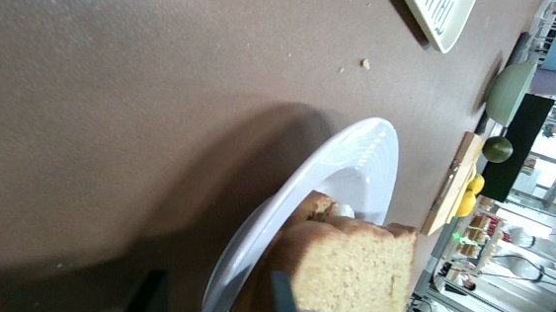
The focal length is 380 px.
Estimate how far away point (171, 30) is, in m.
0.12
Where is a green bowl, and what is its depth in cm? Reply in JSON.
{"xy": [509, 87], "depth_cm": 74.2}
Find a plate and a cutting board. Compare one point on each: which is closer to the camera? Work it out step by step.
Plate: pixel (353, 167), depth: about 21.5 cm
Cutting board: pixel (458, 176), depth: about 85.3 cm
Comparison: 21.5 < 85.3
Answer: plate
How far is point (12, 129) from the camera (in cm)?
9.4
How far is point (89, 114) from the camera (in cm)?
10.8
